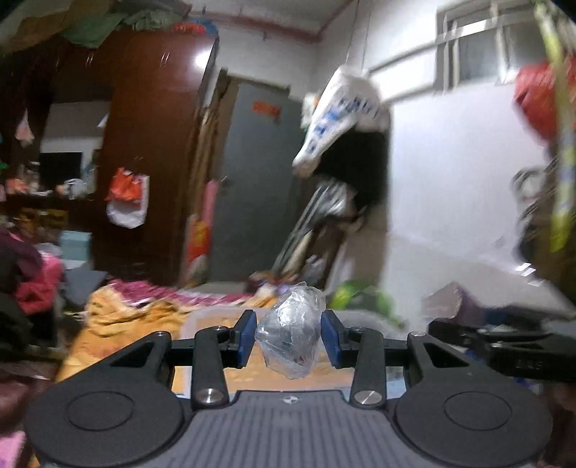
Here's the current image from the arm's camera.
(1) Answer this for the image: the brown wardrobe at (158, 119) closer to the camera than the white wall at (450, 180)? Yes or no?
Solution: no
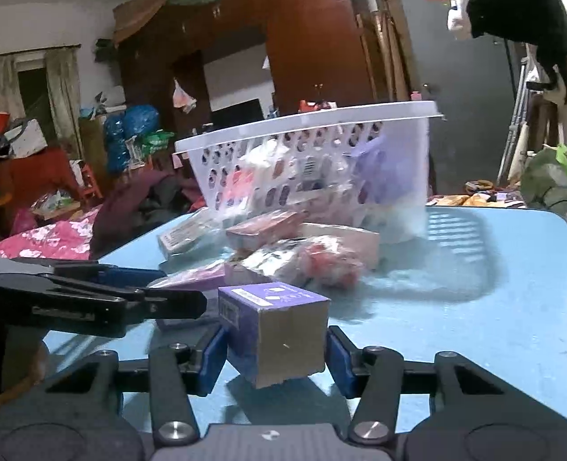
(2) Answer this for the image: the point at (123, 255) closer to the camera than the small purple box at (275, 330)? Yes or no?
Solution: no
